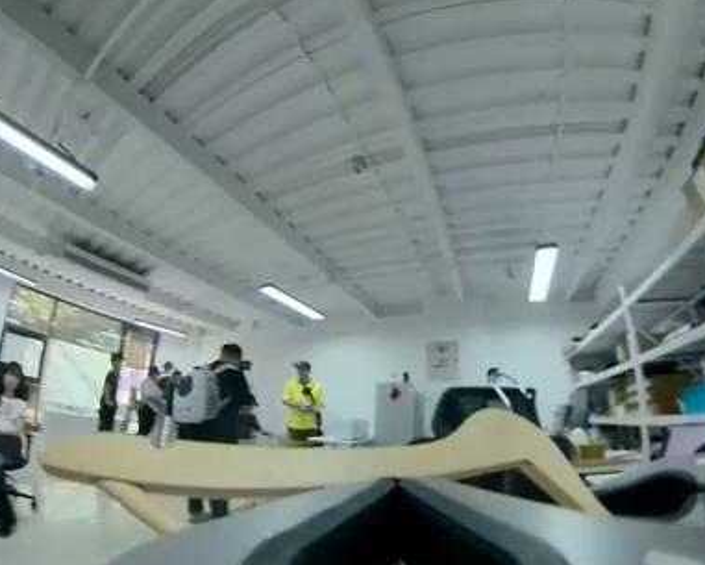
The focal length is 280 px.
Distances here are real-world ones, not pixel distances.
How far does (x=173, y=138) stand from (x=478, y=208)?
2.419 metres

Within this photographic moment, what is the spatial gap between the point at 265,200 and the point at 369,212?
0.935 metres

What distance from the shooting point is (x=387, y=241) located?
2.963 meters

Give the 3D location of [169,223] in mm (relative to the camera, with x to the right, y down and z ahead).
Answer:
(-1960, -698, 2832)

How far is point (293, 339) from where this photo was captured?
477.3cm

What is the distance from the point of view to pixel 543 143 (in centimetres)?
163.1

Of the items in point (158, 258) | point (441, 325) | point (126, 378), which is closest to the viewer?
point (158, 258)

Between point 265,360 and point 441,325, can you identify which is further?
point 265,360

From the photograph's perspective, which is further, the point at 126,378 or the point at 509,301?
the point at 126,378

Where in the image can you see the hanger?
(337, 462)

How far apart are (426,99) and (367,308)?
9.706 feet

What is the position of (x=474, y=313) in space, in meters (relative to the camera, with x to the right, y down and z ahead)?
(1.670, 0.393, 3.595)

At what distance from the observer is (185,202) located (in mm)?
2562

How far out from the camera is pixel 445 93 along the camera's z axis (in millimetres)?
1524

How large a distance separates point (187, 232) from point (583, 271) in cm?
432.7

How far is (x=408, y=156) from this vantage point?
1855mm

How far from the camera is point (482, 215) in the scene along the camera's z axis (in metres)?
2.382

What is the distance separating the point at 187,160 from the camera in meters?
1.918
